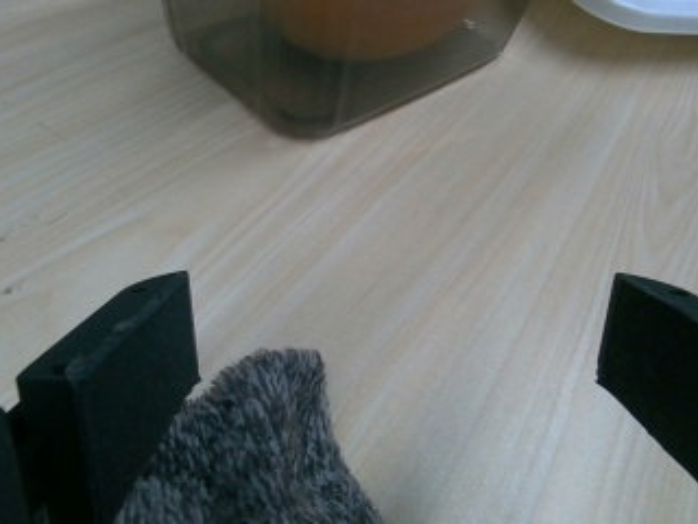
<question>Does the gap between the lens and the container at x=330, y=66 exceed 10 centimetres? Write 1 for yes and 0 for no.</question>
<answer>1</answer>
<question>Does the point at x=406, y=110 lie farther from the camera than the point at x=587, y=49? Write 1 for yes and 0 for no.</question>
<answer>0</answer>
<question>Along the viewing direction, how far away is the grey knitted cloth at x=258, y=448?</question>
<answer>11.7 centimetres.</answer>
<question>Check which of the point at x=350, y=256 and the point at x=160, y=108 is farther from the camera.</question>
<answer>The point at x=160, y=108.</answer>
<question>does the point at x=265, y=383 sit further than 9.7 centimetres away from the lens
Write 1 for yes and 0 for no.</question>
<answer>1</answer>
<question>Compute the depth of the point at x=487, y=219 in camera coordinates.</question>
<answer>22.2 centimetres.</answer>
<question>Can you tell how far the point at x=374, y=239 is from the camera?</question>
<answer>20.5 centimetres.</answer>
